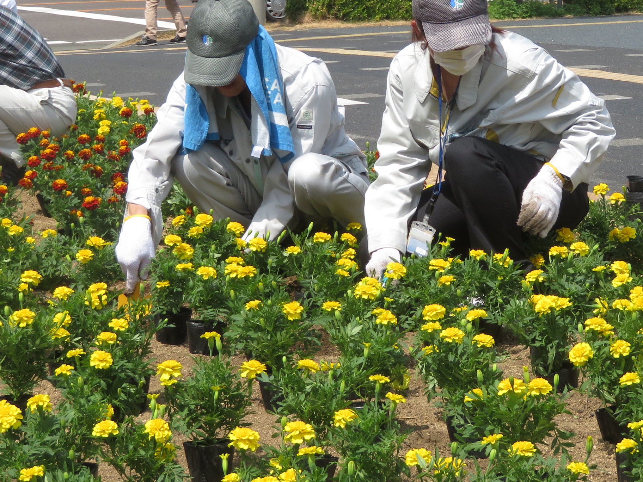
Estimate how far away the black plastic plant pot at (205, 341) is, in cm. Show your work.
Edge pixels: (186, 326), (226, 326)
True size: about 12.0 cm
Apparent size = 226 - 186 = 40 px
Focal length: about 1320 px
Depth = focal length * true size / apparent size = 1320 * 12.0 / 40 = 396.0 cm
